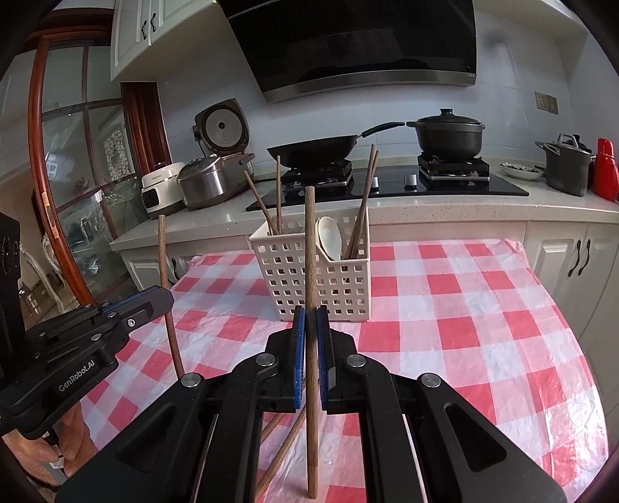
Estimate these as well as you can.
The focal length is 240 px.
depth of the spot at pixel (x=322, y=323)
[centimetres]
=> I'd estimate 10.4 centimetres.
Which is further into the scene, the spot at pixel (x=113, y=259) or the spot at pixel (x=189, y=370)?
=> The spot at pixel (x=113, y=259), it's more distant.
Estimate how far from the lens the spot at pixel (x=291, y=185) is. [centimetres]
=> It's 73.6 centimetres away.
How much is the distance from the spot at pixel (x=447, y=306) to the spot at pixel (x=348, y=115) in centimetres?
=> My estimate is 89.5 centimetres.
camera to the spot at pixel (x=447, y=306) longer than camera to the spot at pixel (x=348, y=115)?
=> no
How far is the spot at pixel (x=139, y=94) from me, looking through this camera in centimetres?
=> I'd estimate 91.5 centimetres.
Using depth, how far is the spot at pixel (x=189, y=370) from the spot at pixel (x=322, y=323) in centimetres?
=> They're about 29.9 centimetres apart.
